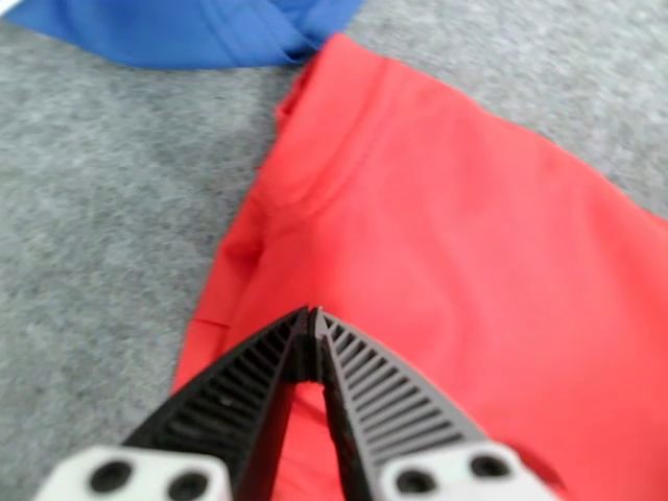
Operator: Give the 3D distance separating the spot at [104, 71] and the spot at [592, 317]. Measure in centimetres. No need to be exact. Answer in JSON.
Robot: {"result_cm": 19}
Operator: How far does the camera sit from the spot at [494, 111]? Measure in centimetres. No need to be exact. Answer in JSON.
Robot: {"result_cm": 18}
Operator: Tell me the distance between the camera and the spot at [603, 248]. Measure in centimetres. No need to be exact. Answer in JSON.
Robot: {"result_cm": 17}
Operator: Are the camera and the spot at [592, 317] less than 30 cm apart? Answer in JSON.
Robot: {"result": true}
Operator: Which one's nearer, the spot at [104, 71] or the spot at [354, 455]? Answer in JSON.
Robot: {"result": "spot at [354, 455]"}
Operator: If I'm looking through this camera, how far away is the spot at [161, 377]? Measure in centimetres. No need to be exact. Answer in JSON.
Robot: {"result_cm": 15}
